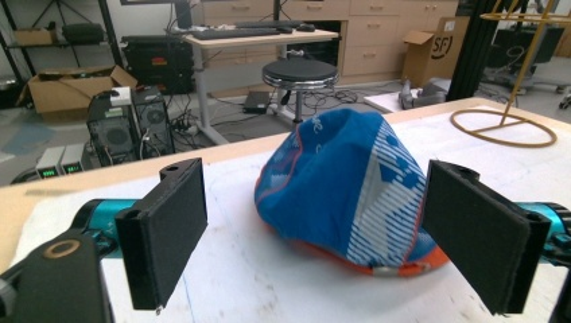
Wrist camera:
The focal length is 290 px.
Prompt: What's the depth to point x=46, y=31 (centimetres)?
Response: 225.1 cm

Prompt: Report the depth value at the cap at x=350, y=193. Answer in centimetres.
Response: 22.1 cm

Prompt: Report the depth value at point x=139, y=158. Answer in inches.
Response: 56.0 in

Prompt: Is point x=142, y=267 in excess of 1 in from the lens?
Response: yes

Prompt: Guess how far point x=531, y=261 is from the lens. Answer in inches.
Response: 2.4 in

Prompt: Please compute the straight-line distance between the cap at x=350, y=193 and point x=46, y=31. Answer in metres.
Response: 2.969 m

